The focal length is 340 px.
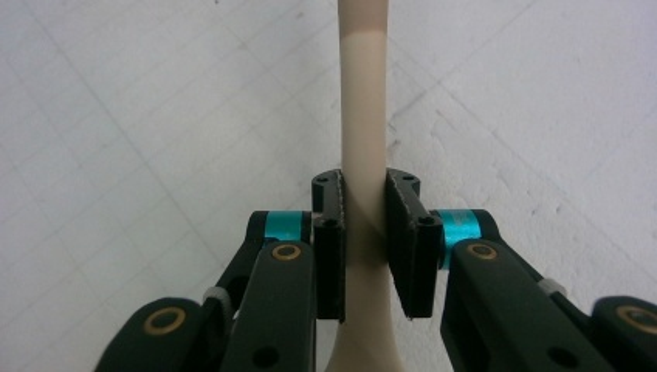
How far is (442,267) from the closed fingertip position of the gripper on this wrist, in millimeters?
41

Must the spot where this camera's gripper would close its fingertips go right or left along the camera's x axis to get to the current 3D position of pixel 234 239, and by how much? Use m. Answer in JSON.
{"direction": "left", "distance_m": 0.049}

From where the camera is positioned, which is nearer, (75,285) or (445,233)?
(445,233)

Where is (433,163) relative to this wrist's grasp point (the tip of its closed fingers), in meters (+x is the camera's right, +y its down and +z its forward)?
(0.038, -0.016, 0.037)

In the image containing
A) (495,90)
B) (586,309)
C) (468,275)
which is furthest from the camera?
(495,90)

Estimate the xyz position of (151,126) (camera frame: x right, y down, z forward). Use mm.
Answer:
(-83, -28, 158)

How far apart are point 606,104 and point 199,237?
0.19m

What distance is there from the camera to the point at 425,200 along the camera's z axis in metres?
0.15

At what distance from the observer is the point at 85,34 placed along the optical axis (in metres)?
0.17

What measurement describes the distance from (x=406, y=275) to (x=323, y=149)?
8.5 cm

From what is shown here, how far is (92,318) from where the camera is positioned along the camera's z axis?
13.8 centimetres

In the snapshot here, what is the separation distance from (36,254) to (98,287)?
0.03m

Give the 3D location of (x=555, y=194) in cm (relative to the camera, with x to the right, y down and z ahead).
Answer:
(9.8, 0.4, 14.5)

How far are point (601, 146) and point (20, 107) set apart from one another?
0.894 ft

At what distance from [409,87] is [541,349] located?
0.13m

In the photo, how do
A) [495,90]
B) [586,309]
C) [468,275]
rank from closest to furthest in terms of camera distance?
1. [468,275]
2. [586,309]
3. [495,90]

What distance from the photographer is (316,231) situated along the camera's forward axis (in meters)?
0.07

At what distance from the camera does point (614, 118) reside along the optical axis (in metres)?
0.15

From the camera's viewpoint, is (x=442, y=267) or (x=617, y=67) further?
(x=617, y=67)

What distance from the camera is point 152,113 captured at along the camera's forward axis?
0.16 metres

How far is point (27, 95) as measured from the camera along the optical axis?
0.537 feet

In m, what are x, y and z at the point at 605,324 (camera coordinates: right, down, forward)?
(0.043, 0.022, 0.052)

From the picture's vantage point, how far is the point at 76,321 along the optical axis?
13.8 cm

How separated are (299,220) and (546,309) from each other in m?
0.05

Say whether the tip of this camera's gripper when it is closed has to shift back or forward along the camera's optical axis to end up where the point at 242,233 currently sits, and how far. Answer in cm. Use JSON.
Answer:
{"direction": "forward", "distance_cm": 3.2}

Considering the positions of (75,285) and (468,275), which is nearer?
(468,275)

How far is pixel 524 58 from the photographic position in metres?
0.16
